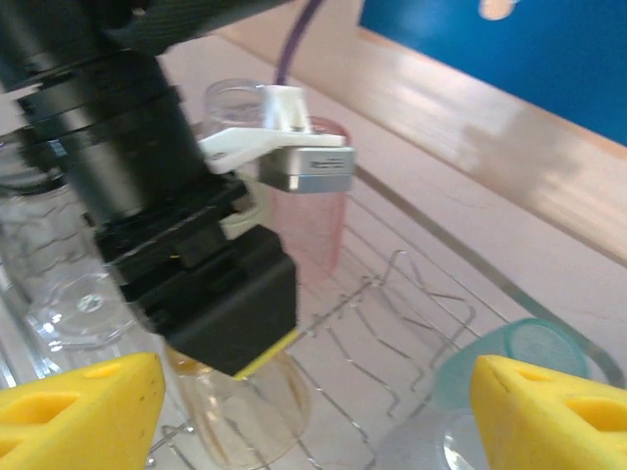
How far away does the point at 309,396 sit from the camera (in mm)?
327

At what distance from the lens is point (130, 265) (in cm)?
13.3

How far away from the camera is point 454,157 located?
0.598 metres

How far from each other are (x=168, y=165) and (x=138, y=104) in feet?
0.081

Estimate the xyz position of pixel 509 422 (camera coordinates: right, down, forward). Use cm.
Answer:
(4.0, 3.8, 7.7)

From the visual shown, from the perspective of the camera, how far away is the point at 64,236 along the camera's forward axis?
398mm

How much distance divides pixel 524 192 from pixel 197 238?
542mm

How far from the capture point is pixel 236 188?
155 millimetres

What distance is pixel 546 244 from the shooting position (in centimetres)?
50.2

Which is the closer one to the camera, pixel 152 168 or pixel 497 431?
pixel 497 431

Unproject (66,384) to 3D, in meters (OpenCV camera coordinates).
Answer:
(-0.047, 0.029, 0.074)

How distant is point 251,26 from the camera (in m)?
0.743

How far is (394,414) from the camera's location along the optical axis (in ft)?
1.072

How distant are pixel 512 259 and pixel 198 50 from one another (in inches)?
26.19

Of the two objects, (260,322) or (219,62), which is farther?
(219,62)

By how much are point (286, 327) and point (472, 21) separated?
0.499 metres

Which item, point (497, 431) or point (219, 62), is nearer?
point (497, 431)

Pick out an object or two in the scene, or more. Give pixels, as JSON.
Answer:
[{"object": "pink cup", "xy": [309, 224]}]
